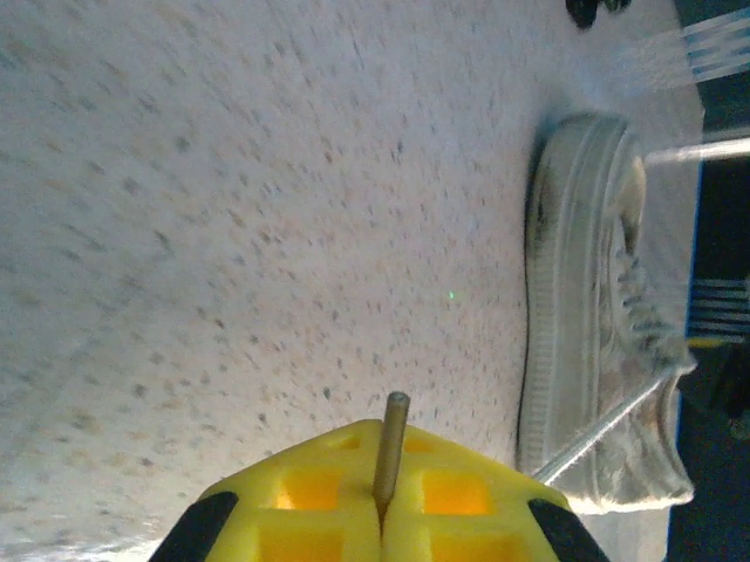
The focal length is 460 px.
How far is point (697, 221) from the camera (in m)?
0.807
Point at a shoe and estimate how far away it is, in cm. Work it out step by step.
Location: (600, 340)
Edges: (605, 512), (609, 116)
Size in pixels = sqrt((609 - 605)^2 + (512 - 116)^2) = 396 px
Real size ≈ 23.7 cm
Distance = focal length * real size / size in pixels = 460 * 23.7 / 396 = 27.5 cm
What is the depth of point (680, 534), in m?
0.708
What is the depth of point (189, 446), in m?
0.131
